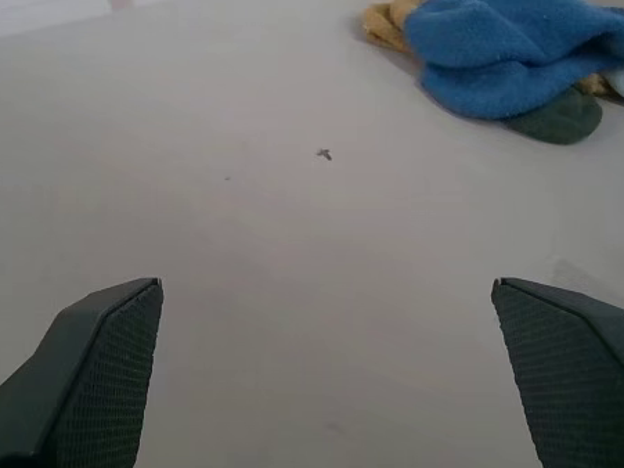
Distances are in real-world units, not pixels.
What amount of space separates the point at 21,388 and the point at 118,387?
17 mm

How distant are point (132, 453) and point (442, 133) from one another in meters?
0.244

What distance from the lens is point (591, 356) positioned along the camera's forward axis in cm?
7.4

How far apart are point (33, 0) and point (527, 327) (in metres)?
0.358

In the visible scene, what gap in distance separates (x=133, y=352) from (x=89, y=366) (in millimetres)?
20

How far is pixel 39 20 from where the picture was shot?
0.315 metres

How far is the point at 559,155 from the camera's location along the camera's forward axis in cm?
29.0

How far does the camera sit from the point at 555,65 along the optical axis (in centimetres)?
31.8

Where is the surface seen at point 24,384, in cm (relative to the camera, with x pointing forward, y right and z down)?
(6.1, -3.4, 1.8)

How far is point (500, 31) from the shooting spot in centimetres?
30.6

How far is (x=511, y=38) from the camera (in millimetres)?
306

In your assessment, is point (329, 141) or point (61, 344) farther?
point (329, 141)

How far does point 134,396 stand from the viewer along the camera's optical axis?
3.29 inches

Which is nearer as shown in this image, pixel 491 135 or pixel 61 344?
pixel 61 344

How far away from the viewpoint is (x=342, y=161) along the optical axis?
0.834 ft

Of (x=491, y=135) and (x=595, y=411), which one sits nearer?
(x=595, y=411)

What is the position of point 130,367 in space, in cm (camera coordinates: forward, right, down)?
(8.2, -2.8, 2.1)

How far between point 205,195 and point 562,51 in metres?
0.229

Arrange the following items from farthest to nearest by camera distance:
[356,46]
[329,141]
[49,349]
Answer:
[356,46] → [329,141] → [49,349]

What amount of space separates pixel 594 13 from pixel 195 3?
242 millimetres

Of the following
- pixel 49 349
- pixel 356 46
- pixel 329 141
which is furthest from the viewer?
pixel 356 46

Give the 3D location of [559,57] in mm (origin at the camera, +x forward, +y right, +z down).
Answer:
(321, 141, -101)

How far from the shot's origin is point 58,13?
325 mm
